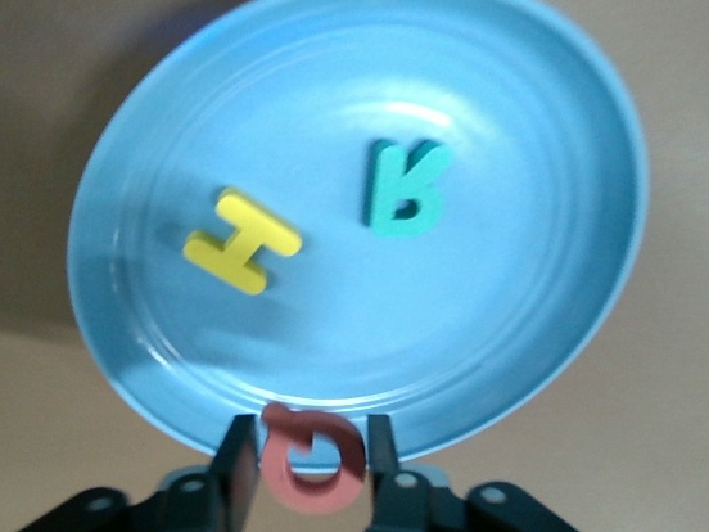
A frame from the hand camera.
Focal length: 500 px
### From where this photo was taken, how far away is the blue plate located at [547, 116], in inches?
6.6 inches

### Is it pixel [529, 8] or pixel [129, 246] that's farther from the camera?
Pixel [129, 246]

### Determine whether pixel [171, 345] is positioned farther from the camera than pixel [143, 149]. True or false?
True

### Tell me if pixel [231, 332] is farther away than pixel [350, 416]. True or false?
False

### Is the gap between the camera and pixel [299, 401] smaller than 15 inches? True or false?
True

